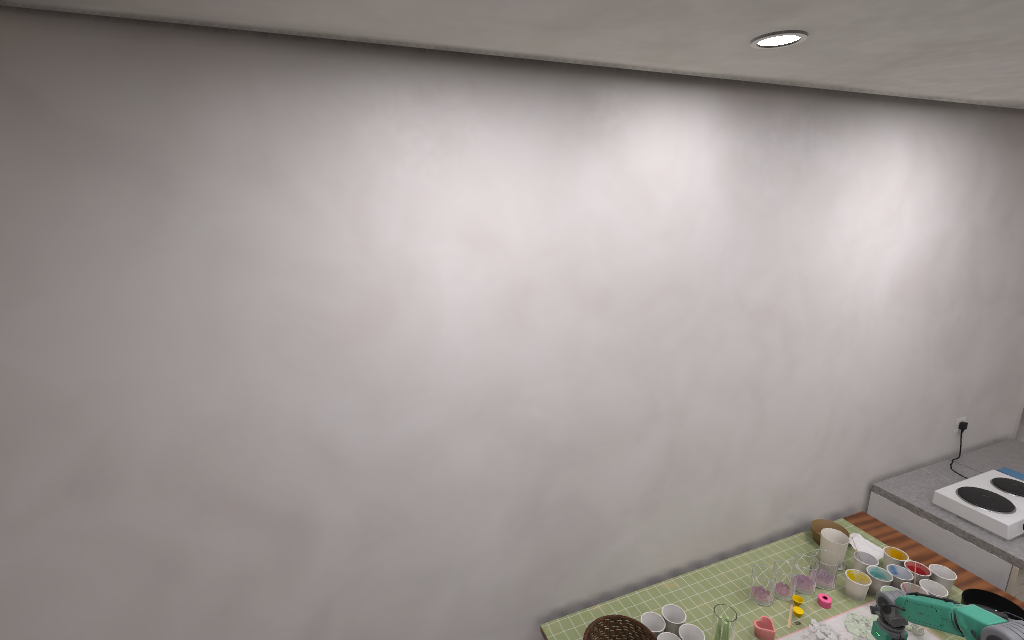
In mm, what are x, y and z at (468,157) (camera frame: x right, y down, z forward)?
(-117, -438, 1297)

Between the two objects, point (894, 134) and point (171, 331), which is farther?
point (894, 134)

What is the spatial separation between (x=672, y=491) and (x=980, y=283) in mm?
1901

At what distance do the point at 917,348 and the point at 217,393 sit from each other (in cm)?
283.8

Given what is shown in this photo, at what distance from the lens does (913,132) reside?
1.916 m

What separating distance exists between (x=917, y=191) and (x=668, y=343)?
1331 millimetres

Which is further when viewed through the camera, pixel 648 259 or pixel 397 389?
pixel 648 259

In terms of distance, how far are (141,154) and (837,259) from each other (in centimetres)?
227.7

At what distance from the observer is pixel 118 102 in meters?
1.006

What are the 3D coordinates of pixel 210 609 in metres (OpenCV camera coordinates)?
(-0.822, 0.790, 1.313)

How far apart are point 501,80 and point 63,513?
1.510m

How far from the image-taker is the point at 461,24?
3.402 ft

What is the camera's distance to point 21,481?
1091 mm

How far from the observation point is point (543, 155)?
4.504ft

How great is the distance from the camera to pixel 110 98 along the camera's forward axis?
3.282 feet

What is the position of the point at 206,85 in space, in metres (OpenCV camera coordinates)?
(-0.669, -0.514, 1.054)

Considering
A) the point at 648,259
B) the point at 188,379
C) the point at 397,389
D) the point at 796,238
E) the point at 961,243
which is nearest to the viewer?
the point at 188,379

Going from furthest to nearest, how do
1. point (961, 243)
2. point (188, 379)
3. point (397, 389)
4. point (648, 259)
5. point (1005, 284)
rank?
point (1005, 284), point (961, 243), point (648, 259), point (397, 389), point (188, 379)

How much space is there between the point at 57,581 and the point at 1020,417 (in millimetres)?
4351

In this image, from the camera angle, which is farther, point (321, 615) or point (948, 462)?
point (948, 462)

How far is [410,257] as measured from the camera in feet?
4.263

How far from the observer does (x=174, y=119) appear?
1.047 meters

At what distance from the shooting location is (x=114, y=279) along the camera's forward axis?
1.071 m
